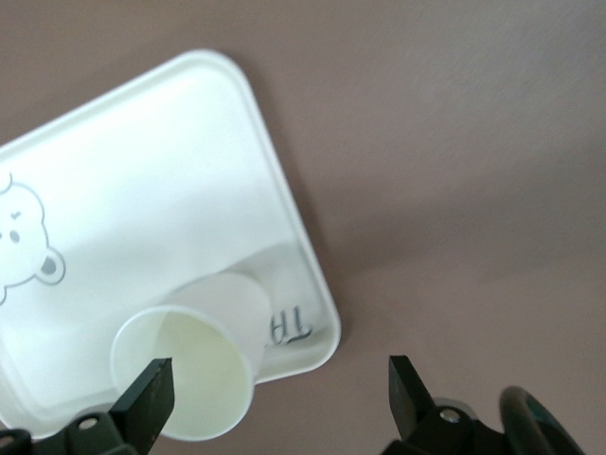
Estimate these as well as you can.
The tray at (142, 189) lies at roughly 9.9 inches from the camera.
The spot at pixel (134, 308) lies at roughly 10.9 inches from the camera.
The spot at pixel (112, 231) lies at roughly 10.4 inches from the camera.
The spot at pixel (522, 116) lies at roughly 8.3 inches from the camera.
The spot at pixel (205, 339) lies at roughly 8.6 inches from the camera.
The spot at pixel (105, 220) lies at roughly 10.3 inches from the camera.
